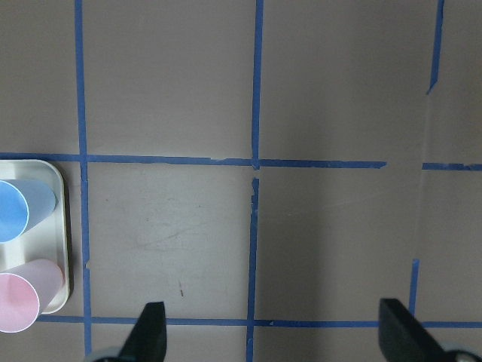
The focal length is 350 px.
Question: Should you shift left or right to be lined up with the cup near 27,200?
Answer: Left

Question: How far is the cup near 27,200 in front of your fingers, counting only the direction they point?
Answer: About 9.9 in

